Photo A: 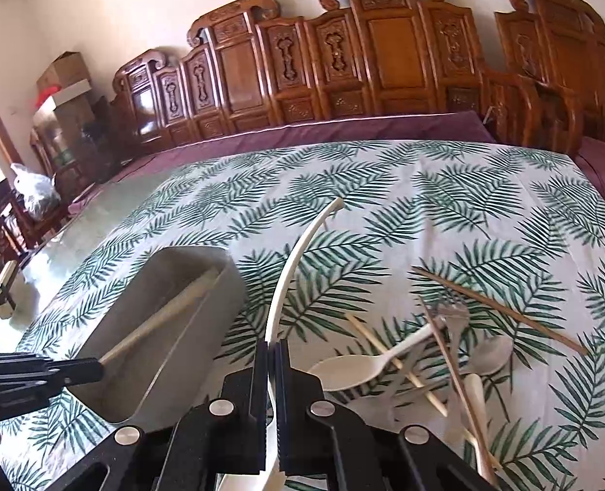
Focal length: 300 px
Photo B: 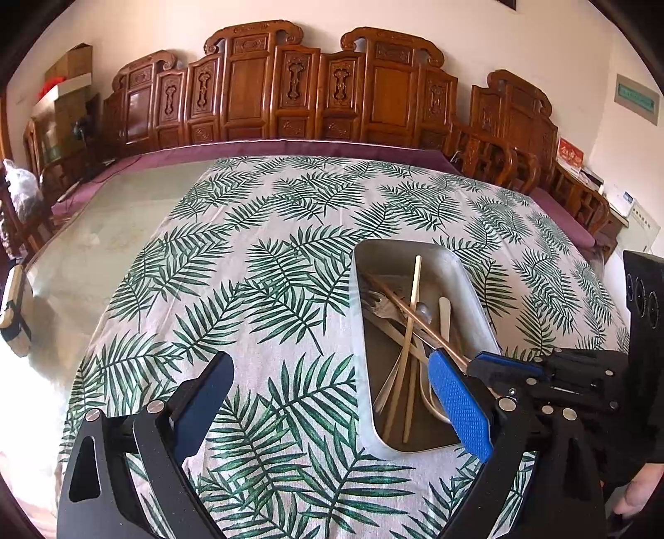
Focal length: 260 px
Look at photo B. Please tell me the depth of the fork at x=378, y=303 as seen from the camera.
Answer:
Depth: 25.2 cm.
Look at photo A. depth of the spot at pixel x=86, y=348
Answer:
It's roughly 23.6 cm from the lens.
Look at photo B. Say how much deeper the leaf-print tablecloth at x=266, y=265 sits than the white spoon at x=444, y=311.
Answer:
Roughly 4.3 cm farther from the camera.
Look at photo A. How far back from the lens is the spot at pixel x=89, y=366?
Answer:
19.0 cm or so.
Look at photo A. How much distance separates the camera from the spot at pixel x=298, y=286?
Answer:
Roughly 31.8 cm from the viewpoint.
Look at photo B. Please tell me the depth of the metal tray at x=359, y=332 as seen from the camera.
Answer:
It's about 19.3 cm away.
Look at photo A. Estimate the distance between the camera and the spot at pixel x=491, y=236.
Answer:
Estimated at 30.7 cm.
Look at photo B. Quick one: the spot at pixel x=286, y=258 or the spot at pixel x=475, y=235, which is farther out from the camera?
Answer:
The spot at pixel x=475, y=235 is further.
